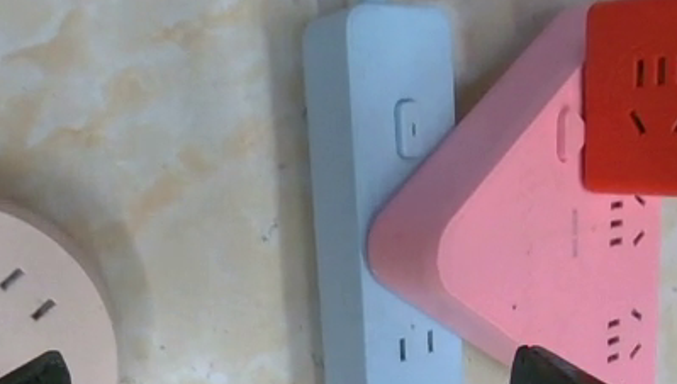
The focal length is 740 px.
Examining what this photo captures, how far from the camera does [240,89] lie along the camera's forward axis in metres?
0.251

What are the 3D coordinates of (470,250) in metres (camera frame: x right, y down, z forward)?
(0.038, 0.017, 0.214)

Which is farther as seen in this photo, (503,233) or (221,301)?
(221,301)

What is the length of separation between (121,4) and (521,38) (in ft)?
0.473

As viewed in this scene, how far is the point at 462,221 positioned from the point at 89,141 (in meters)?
0.121

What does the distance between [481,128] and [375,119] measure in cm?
3.4

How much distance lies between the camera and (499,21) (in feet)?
0.917

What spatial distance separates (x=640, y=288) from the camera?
26.8 cm

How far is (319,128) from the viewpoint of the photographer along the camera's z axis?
239 millimetres

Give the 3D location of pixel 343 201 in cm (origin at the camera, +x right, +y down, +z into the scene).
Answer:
(0.1, 0.3, 23.3)

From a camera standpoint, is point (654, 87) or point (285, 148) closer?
point (654, 87)

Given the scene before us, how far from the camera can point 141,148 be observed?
24.2cm

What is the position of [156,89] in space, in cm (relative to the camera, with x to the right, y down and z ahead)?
(-6.0, -3.3, 24.2)

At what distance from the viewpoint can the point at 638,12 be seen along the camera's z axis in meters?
0.224

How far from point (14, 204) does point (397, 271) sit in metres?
0.120

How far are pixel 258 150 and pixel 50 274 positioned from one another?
3.24 inches

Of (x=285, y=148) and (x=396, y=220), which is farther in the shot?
(x=285, y=148)

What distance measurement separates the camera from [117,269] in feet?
0.794

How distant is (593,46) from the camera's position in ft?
0.775

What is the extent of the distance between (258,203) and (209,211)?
0.017 meters

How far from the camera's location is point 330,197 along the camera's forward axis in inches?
9.39
